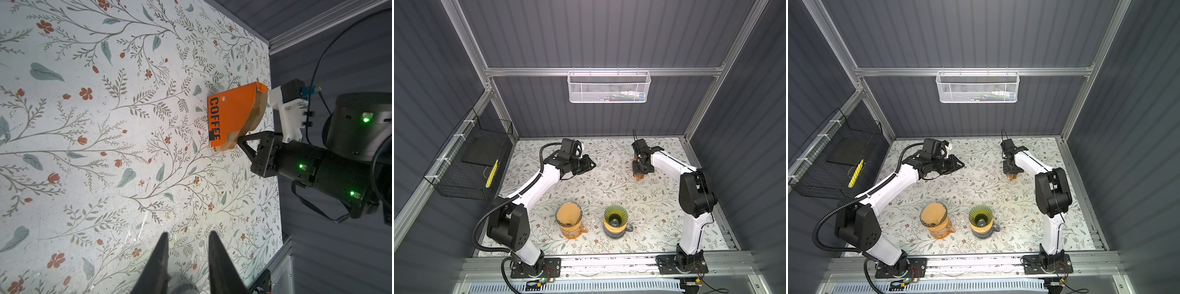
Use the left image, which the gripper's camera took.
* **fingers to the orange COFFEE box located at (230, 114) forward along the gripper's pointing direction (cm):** 26.8
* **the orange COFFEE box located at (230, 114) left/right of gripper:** right
